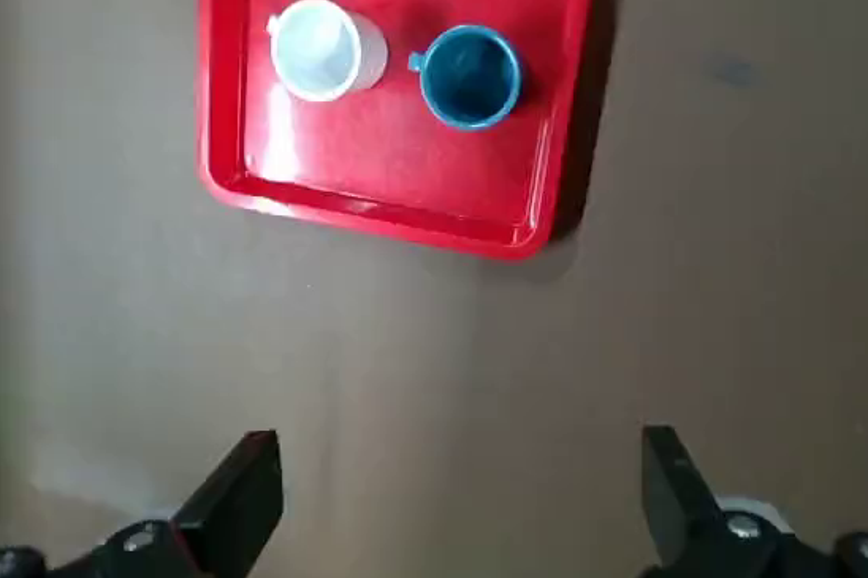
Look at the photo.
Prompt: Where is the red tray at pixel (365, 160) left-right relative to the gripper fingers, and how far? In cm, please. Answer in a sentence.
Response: The horizontal offset in the image from the tool tip to the red tray at pixel (365, 160) is 11.6 centimetres to the left.

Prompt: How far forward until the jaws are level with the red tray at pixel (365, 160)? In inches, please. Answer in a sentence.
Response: Looking down the gripper's axis, the fingertips are behind the red tray at pixel (365, 160) by 16.3 inches.

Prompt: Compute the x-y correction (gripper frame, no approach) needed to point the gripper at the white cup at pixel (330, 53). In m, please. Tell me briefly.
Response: It's 0.136 metres to the left and 0.151 metres up.

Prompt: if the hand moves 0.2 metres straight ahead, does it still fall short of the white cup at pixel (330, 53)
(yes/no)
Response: Yes.

